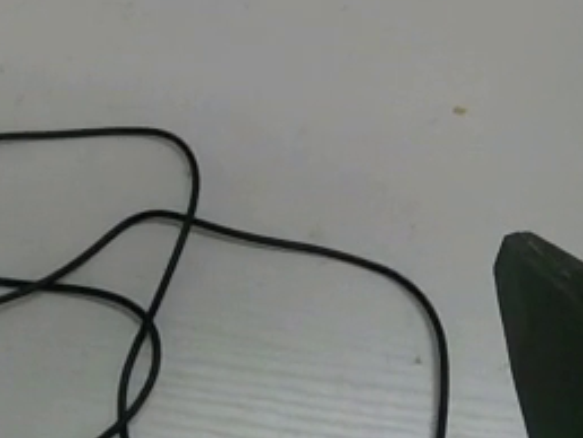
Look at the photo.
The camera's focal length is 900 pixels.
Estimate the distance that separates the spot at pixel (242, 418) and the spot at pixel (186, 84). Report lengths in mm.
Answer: 152 mm
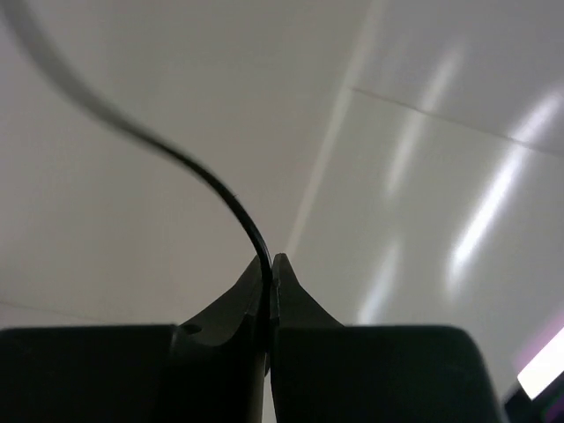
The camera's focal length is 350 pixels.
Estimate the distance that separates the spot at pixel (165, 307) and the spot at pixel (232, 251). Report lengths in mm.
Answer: 193 mm
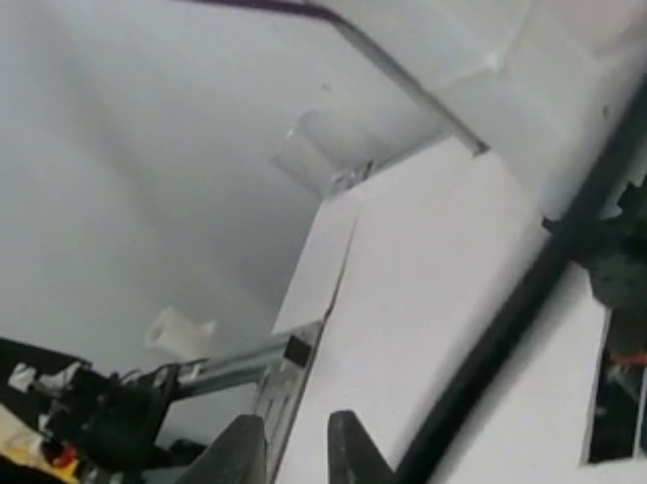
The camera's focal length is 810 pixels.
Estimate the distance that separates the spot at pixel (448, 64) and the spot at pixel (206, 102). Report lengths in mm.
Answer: 711 mm
